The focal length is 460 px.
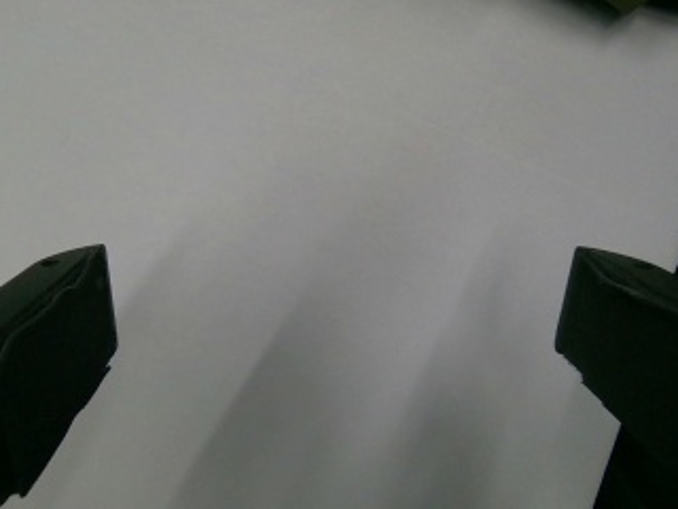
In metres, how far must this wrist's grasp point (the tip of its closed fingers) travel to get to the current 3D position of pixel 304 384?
0.04

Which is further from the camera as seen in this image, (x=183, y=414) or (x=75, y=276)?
(x=183, y=414)

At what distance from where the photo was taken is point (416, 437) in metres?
0.13

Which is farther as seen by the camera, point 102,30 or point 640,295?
point 102,30

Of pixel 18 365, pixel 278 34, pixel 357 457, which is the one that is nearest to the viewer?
pixel 18 365

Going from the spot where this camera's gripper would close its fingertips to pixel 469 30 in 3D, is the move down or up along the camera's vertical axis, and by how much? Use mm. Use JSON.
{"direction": "up", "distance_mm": 104}

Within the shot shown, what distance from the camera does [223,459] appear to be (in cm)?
12.7

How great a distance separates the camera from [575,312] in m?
0.08

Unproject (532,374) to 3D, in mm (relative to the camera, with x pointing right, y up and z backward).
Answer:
(56, -35, -139)

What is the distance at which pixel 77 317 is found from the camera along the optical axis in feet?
0.25

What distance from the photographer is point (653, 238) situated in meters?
0.16

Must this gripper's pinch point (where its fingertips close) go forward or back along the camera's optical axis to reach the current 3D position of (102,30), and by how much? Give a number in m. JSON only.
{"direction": "forward", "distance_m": 0.092}

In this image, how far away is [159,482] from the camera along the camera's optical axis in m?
0.12

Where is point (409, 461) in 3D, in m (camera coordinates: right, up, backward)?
(0.019, -0.057, -0.128)

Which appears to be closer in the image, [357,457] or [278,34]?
[357,457]

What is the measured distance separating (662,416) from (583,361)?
14mm

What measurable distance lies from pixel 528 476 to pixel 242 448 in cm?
7.8

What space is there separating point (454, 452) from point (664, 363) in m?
0.07

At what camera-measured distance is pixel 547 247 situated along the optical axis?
6.21 inches

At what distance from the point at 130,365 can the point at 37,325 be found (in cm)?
7.8

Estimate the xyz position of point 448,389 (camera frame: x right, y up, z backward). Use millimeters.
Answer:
(32, -39, -137)

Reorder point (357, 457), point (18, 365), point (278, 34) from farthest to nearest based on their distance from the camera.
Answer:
point (278, 34) → point (357, 457) → point (18, 365)

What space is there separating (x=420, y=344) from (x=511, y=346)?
27 mm

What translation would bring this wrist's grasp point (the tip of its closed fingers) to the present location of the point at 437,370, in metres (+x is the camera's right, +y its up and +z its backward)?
(0.028, -0.028, -0.027)

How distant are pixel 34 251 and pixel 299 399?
0.366 feet

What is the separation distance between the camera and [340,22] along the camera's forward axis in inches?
8.08

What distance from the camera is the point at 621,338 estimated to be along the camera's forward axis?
7.4 centimetres
